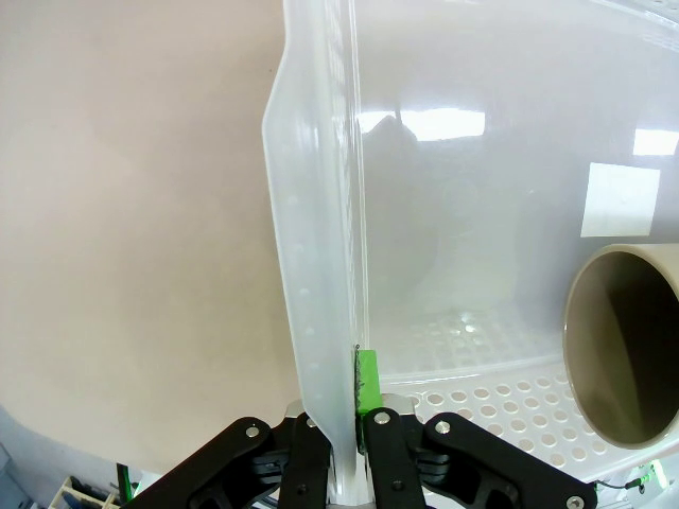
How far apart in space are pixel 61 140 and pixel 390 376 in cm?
24.4

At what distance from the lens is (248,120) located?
0.540ft

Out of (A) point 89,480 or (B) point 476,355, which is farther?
(A) point 89,480

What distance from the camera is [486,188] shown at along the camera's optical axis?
0.580 ft

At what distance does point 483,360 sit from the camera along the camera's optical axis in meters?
0.22

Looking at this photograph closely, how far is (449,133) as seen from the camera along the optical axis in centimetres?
16.6

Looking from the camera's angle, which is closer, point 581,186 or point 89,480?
point 581,186

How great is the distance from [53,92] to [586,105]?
289mm

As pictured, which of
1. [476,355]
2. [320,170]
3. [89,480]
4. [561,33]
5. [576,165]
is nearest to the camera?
[320,170]

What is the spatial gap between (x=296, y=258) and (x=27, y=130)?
223mm

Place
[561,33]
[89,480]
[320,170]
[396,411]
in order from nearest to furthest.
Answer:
[320,170] → [396,411] → [561,33] → [89,480]

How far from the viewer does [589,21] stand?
13.4 centimetres

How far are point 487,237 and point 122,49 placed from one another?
0.21 meters

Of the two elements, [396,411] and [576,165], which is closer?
[396,411]

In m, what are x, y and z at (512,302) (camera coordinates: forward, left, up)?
(0.204, -0.099, -0.024)

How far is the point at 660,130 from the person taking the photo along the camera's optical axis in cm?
15.2

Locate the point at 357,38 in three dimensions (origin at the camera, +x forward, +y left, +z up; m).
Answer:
(0.150, -0.008, 0.098)

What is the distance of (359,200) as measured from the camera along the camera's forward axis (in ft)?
0.59

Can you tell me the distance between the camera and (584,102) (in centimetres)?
15.3

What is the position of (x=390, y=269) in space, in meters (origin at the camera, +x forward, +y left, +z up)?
(0.197, -0.027, -0.005)

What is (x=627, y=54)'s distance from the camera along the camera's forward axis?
5.43 inches

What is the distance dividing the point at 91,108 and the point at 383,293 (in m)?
0.19

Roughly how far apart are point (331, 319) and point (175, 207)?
0.14 meters
